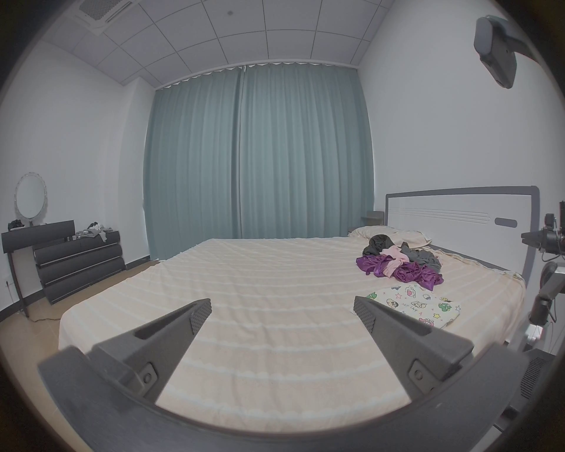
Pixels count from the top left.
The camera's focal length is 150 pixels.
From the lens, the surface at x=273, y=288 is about 58 centimetres away.
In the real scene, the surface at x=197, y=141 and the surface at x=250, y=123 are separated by 74 centimetres, point to point.
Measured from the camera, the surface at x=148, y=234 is 183 centimetres away.
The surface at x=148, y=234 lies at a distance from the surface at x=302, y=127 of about 262 centimetres.
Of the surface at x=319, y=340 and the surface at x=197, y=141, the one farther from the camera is the surface at x=197, y=141.
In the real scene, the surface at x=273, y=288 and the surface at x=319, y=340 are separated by 30 centimetres, point to point.
